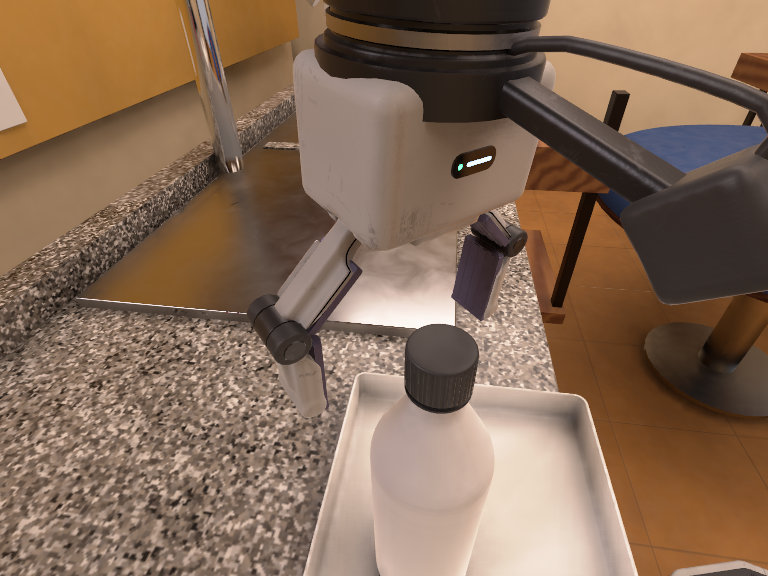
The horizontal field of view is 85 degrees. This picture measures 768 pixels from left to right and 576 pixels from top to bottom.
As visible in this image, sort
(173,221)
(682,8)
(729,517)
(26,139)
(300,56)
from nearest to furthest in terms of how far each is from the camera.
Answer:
(300,56)
(173,221)
(26,139)
(729,517)
(682,8)

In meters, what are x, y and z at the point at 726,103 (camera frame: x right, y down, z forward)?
(2.053, -1.106, 2.495)

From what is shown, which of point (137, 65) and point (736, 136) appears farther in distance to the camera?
point (736, 136)

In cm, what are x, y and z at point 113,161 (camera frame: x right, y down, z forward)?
(-84.9, -39.7, 130.7)

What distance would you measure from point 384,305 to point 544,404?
8.67 inches

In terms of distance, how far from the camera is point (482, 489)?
0.207 meters

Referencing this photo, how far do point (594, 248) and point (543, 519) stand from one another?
2.309 m

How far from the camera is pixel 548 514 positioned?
337 millimetres

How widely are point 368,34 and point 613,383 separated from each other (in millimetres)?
1768

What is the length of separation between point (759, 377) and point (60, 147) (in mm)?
2408

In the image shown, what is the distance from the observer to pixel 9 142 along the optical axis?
886 millimetres

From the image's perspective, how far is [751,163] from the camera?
74mm

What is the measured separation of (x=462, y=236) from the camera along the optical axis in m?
0.697

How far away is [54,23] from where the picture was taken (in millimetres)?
964

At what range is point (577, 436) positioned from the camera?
39.1 cm

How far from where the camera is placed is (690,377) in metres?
1.546

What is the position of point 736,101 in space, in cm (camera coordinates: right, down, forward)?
(6.4, -3.4, 7.6)

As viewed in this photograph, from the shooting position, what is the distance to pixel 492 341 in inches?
19.63

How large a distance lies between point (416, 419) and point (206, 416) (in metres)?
0.303

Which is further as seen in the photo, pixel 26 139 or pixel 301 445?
pixel 26 139

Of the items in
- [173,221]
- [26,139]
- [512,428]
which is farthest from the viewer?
[26,139]

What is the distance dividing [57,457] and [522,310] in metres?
0.524

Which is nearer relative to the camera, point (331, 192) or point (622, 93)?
point (331, 192)
